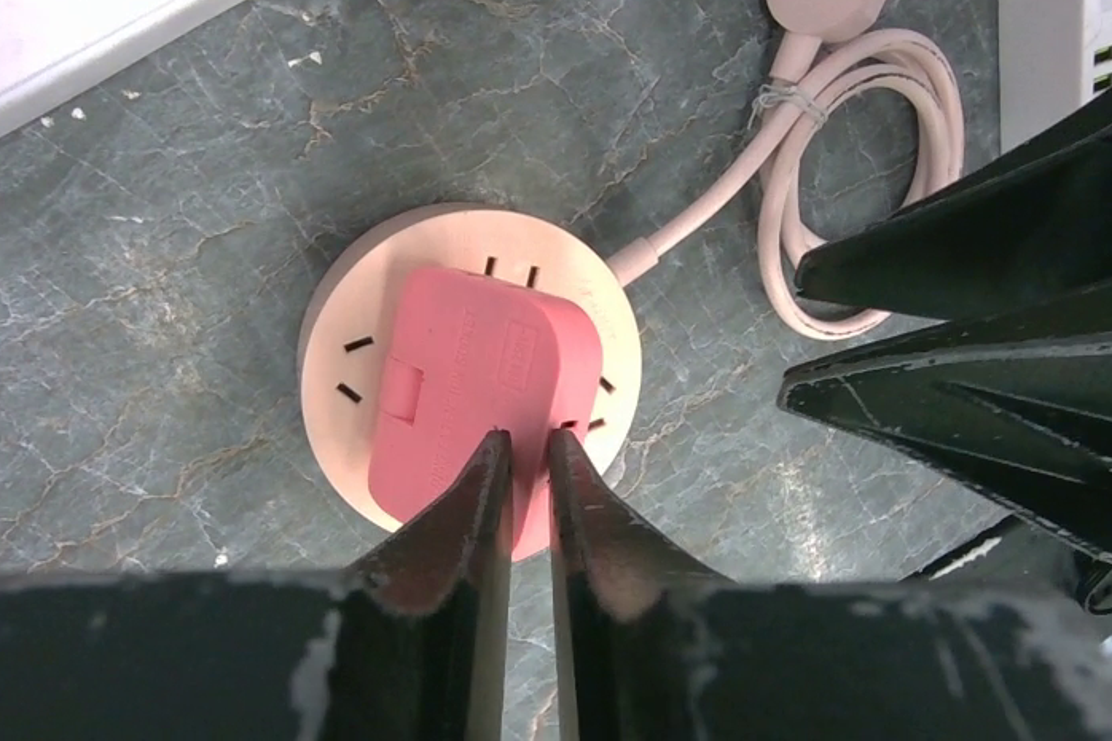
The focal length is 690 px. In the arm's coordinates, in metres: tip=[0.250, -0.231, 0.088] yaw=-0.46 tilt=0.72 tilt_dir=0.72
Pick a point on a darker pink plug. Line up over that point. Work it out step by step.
Darker pink plug: at (480, 375)
Going straight down, the gripper lands at: (452, 364)
Offset right in the picture ≈ -0.007 m, ignoring height (the point only appears right of the landing spot because of the viewpoint)
Offset up in the picture ≈ 0.013 m
Picture right, in the arm's axes = (cos(yaw), sin(yaw)) = (cos(-0.46), sin(-0.46)) = (0.896, -0.444)
Picture up, in the arm's axes = (-sin(yaw), cos(yaw)) = (0.444, 0.896)
Move = offset right · picture right + offset up · picture up = -0.007 · (0.896, -0.444) + 0.013 · (0.444, 0.896) = (-0.001, 0.015) m
Goal = tip + move = (0.250, -0.231) + (-0.001, 0.015) = (0.249, -0.216) m
Distance to move = √((-0.001)² + 0.015²) = 0.015 m
Lined up before moving (within 0.02 m)? 0.015 < 0.02, so yes
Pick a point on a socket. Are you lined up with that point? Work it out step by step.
Socket: at (336, 429)
Going straight down, the gripper lands at: (452, 364)
Offset right in the picture ≈ -0.038 m
Offset up in the picture ≈ -0.007 m
Picture right, in the arm's axes = (cos(yaw), sin(yaw)) = (cos(-0.46), sin(-0.46)) = (0.896, -0.444)
Picture up, in the arm's axes = (-sin(yaw), cos(yaw)) = (0.444, 0.896)
Move = offset right · picture right + offset up · picture up = -0.038 · (0.896, -0.444) + (-0.007) · (0.444, 0.896) = (-0.037, 0.011) m
Goal = tip + move = (0.250, -0.231) + (-0.037, 0.011) = (0.213, -0.220) m
Distance to move = √((-0.037)² + 0.011²) = 0.039 m
Lined up (within 0.02 m)? 0.039 ≥ 0.02, so no
